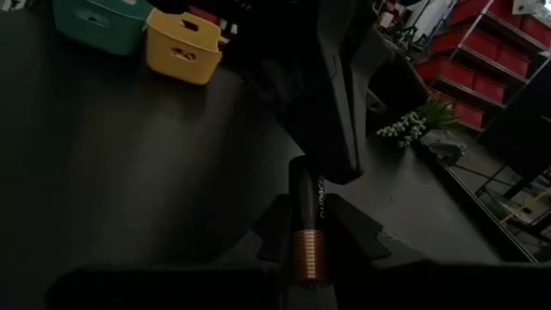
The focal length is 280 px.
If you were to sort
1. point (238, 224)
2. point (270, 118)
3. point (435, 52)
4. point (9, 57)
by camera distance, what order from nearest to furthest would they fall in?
1. point (238, 224)
2. point (9, 57)
3. point (270, 118)
4. point (435, 52)

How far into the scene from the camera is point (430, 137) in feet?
1.951

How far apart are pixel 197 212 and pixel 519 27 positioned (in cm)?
365.6

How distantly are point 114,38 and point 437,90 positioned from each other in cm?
338.5

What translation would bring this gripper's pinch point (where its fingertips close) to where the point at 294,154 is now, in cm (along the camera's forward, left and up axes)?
(26.1, -1.0, 2.1)

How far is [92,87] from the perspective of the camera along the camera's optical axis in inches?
11.83

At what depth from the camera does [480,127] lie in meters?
3.389

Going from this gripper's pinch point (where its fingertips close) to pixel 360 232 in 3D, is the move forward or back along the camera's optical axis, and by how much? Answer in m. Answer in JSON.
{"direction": "back", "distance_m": 0.037}

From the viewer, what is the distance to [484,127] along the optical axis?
3.391 m

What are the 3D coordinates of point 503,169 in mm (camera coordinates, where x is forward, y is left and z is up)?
(3158, -2570, -149)

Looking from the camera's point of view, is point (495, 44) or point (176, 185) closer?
point (176, 185)

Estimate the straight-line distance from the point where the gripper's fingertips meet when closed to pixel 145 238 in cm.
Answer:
13.9

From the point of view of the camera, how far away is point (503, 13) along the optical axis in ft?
8.459

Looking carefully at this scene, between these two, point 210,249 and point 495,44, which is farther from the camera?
point 495,44

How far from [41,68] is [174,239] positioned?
247mm

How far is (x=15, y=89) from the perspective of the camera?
25.1 cm

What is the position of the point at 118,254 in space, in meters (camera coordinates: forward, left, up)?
(0.177, 0.102, -0.063)

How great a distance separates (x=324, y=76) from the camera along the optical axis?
100 millimetres

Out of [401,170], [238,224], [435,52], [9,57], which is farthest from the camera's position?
[435,52]

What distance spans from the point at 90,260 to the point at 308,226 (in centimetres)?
15.0

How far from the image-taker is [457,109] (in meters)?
3.240

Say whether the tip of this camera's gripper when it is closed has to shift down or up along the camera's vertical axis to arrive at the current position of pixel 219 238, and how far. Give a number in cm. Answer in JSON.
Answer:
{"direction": "down", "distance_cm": 4.6}

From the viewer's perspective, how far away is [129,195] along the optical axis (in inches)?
8.48

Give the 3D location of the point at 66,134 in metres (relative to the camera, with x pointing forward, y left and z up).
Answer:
(0.236, 0.180, 0.018)

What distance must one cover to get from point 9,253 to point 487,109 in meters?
4.137

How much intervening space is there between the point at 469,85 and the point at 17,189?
147.47 inches
